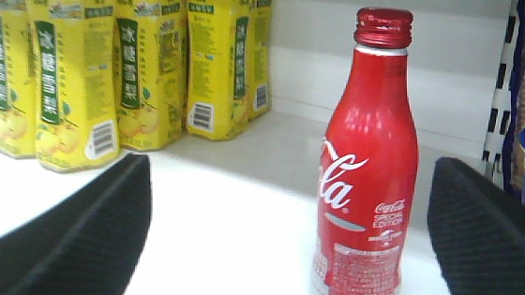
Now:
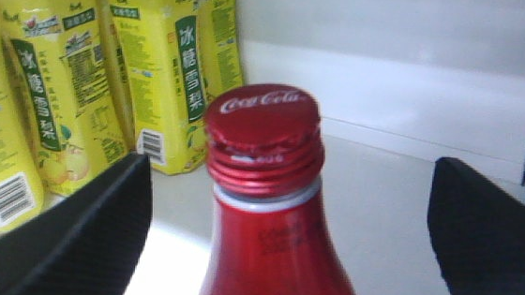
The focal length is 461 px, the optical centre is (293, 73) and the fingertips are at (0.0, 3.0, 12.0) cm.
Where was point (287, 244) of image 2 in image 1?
[393, 74]
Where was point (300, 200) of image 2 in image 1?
[401, 53]
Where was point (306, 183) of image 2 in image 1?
[403, 45]
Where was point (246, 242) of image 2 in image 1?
[374, 70]
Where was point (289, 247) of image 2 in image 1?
[393, 76]
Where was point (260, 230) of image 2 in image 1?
[382, 64]
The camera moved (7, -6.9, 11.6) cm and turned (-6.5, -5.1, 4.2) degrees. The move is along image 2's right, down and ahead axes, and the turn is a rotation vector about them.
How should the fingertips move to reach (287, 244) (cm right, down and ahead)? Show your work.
Same point in image 1: (393, 74)
Lens distortion: small
Corrected for the turn = (393, 74) rotated by (6.5, 5.1, -4.2) degrees = (436, 12)
Disparity in y = 12 - 244 = -232 px
Pixels from centre = 12 - 73 = -61 px
Depth = (focal length * move down - pixels from centre * move ahead) / disparity = (461 * (-6.9) - (-61) * 11.6) / (-232) = (-3180.9 - (-707.6)) / (-232) = -2473.3 / (-232) = 10.7 cm
Right of the camera = (x - centre x) * depth / focal length = (287 - 293) * 10.7 / 461 = -0.1 cm
Down from the camera = (y - centre y) * depth / focal length = (244 - 73) * 10.7 / 461 = 4.0 cm
Offset = (right, down, depth) - fingertips = (-0.1, 4.0, 10.7) - (0.0, 3.0, 12.0) = (-0.1, 1.0, -1.3) cm
If I closed now, would that point be between the fingertips? yes
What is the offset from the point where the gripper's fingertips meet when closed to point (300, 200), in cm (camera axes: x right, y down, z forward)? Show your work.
Same point in image 1: (401, 53)
Lens distortion: small
Corrected for the turn = (401, 53) rotated by (6.5, 5.1, -4.2) degrees = (443, -11)
Disparity in y = -11 - 200 = -211 px
Pixels from centre = -11 - 73 = -84 px
Depth = (focal length * move down - pixels from centre * move ahead) / disparity = (461 * (-6.9) - (-84) * 11.6) / (-211) = (-3180.9 - (-974.4)) / (-211) = -2206.5 / (-211) = 10.5 cm
Right of the camera = (x - centre x) * depth / focal length = (300 - 293) * 10.5 / 461 = 0.2 cm
Down from the camera = (y - centre y) * depth / focal length = (200 - 73) * 10.5 / 461 = 2.9 cm
Offset = (right, down, depth) - fingertips = (0.2, 2.9, 10.5) - (0.0, 3.0, 12.0) = (0.2, -0.1, -1.5) cm
If I closed now, would that point be between the fingertips? yes
